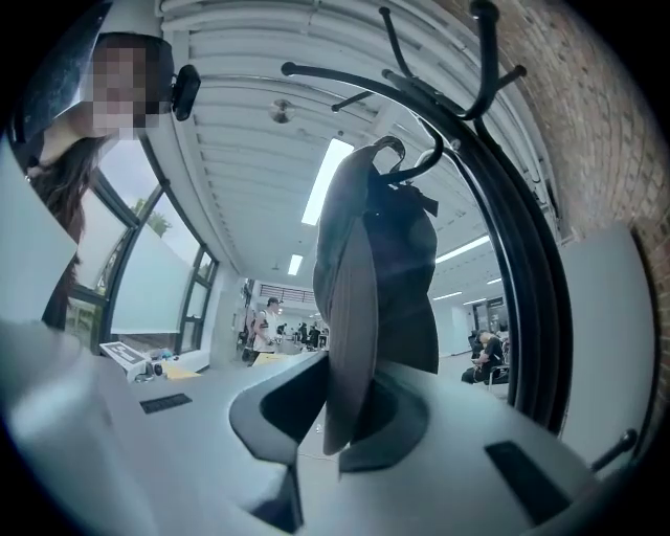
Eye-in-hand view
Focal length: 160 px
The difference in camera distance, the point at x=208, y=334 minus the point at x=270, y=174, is 1.11 m.
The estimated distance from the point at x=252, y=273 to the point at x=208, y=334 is 1.85 m.
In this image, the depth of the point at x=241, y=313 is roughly 3.60 m.
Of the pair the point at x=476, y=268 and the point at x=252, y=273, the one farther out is the point at x=252, y=273.
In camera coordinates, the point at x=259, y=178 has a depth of 1.71 m.
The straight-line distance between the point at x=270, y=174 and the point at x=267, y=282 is 2.95 m.
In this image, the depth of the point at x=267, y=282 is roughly 4.00 m.
